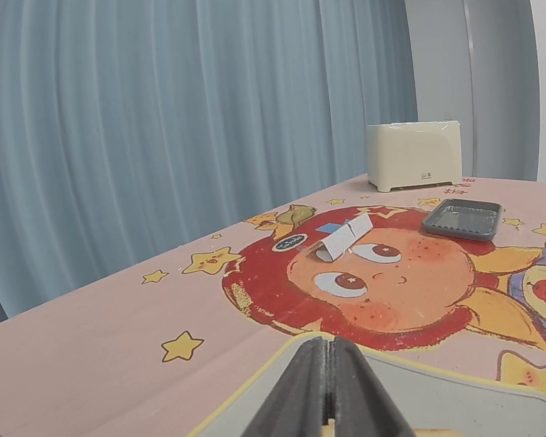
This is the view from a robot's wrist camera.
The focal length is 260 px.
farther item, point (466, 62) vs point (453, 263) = point (466, 62)
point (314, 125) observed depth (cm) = 136.4
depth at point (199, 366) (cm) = 18.7
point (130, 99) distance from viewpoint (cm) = 75.7
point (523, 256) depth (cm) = 21.9
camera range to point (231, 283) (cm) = 30.2
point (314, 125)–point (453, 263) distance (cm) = 124.6
